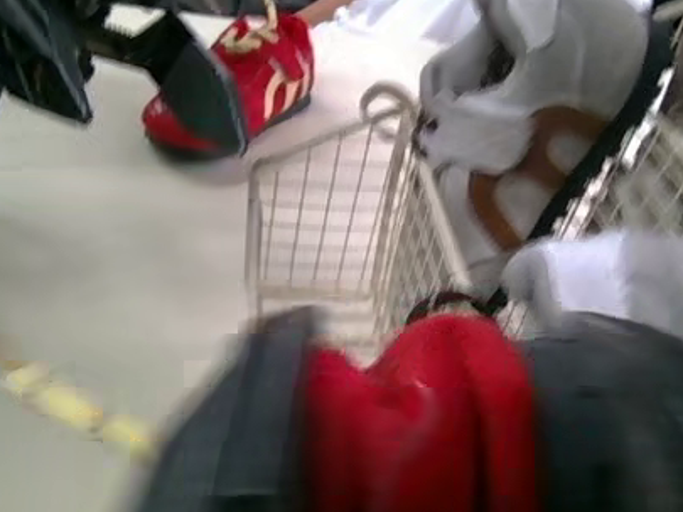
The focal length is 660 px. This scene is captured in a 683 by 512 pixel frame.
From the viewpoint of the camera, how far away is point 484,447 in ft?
0.234

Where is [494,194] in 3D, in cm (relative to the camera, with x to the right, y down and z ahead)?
(5.7, -2.3, 24.6)

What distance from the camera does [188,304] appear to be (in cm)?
36.4

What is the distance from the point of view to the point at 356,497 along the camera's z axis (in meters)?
0.069

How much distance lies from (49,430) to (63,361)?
0.041 metres

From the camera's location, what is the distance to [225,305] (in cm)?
36.6

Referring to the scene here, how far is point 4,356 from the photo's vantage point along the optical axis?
326 millimetres

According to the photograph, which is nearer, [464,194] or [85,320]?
[464,194]

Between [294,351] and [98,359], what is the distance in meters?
0.281

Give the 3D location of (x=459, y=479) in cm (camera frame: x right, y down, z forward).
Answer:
(1.3, 2.4, 6.9)

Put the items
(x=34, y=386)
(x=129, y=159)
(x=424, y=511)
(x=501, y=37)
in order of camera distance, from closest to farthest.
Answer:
(x=424, y=511)
(x=501, y=37)
(x=34, y=386)
(x=129, y=159)

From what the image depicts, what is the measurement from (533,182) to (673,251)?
0.285 ft

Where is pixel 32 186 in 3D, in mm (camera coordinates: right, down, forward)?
(-193, -43, 433)

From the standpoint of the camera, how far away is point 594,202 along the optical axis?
24.5 centimetres

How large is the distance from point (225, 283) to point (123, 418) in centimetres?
10.2

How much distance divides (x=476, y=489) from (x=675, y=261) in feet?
0.378

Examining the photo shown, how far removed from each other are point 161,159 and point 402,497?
434mm

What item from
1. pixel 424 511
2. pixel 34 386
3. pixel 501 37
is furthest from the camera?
pixel 34 386

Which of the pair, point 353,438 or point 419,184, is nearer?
point 353,438

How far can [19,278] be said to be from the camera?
1.206ft

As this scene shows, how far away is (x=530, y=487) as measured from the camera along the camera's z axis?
7.0 cm

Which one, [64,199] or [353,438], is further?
[64,199]

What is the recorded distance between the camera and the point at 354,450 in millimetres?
70
